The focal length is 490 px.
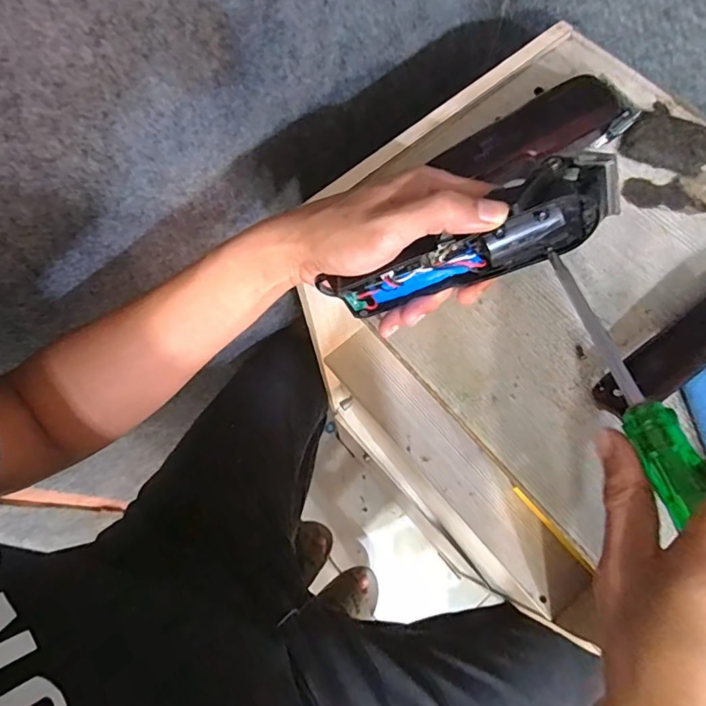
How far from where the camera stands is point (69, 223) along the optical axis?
394mm

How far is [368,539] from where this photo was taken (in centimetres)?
111.7

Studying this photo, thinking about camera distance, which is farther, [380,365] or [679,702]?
[380,365]

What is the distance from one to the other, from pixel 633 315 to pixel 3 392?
43.7 centimetres

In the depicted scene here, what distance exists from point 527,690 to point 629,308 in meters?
0.46

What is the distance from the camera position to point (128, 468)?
826 millimetres

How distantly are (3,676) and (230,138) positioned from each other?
1.326 feet

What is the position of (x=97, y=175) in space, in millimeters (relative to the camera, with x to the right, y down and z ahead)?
(-201, -139, 381)

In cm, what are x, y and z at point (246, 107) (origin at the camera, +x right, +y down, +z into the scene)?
(-9.3, -21.6, 42.5)

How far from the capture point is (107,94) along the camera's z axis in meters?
0.34

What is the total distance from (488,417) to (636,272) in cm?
14.7

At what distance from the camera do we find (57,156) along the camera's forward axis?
1.134 feet

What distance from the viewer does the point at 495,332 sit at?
0.33 meters

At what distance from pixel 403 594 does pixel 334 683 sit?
0.59m

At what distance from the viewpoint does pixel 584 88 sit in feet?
1.11

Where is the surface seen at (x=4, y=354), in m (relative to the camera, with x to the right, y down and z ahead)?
(-0.317, 0.001, 0.442)

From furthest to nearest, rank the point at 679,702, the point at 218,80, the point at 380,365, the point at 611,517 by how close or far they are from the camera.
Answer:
1. the point at 380,365
2. the point at 218,80
3. the point at 611,517
4. the point at 679,702

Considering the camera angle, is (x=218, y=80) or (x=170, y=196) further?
(x=170, y=196)

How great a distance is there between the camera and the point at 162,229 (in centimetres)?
47.3

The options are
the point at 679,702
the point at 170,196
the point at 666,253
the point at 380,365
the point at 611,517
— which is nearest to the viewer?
the point at 679,702

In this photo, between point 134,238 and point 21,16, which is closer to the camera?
point 21,16

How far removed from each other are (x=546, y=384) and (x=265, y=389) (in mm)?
494

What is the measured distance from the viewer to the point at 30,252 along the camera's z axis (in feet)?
1.27
